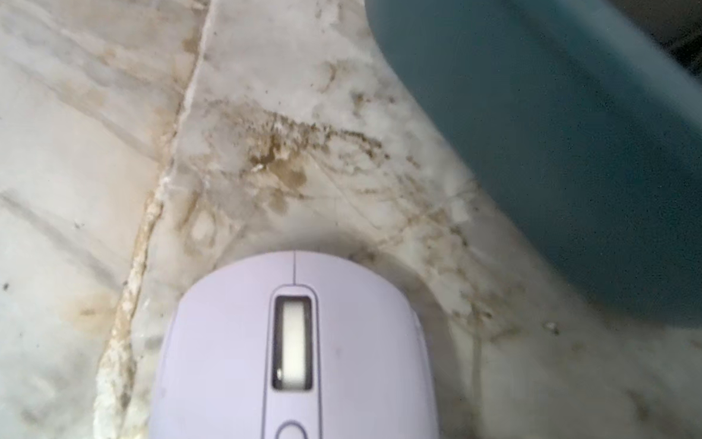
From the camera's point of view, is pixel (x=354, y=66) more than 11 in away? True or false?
false

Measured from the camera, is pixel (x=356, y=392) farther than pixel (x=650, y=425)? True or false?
false

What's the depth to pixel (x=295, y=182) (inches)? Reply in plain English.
The camera sees pixel (x=295, y=182) at a depth of 4.8 in.

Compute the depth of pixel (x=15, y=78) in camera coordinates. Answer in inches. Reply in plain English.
Along the camera's viewing axis, pixel (x=15, y=78) is 5.0 in out.

